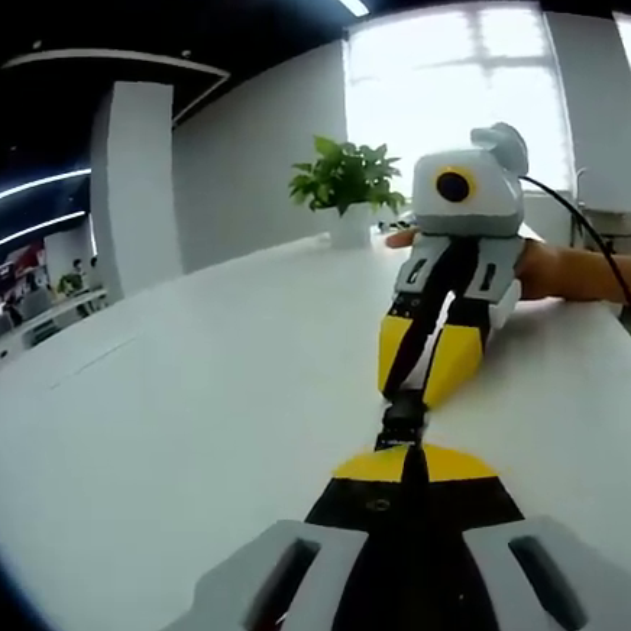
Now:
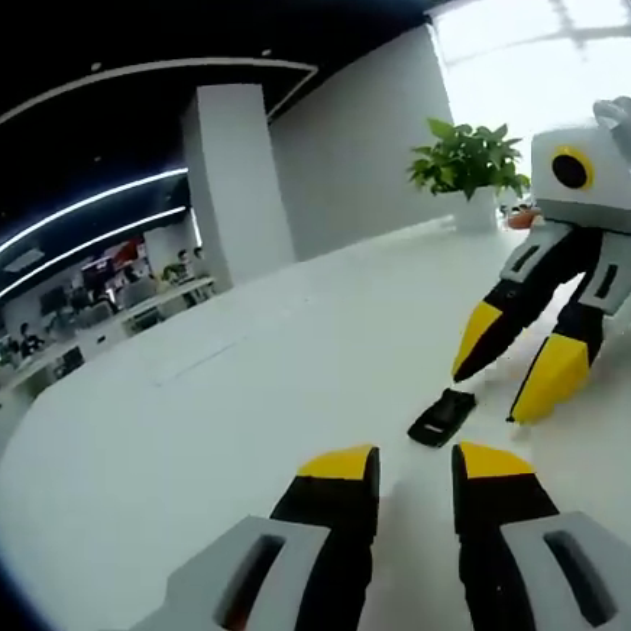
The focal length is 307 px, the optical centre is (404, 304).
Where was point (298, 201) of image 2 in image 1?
[191, 212]
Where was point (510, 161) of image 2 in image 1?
[386, 179]
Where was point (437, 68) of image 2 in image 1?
[342, 85]
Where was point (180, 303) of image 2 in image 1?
[74, 315]
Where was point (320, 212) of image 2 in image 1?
[211, 224]
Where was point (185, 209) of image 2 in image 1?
[85, 214]
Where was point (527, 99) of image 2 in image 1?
[424, 120]
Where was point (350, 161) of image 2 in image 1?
[245, 173]
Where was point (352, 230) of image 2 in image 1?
[240, 244]
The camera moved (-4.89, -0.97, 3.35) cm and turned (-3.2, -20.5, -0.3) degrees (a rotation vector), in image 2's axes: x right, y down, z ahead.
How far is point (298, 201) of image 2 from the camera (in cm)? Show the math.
In image 1: (191, 212)
Lens distortion: too large to triangulate
Depth by eye ≈ 310.5 cm
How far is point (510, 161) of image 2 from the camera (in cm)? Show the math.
In image 1: (386, 179)
Lens distortion: too large to triangulate
Depth by eye ≈ 79.2 cm
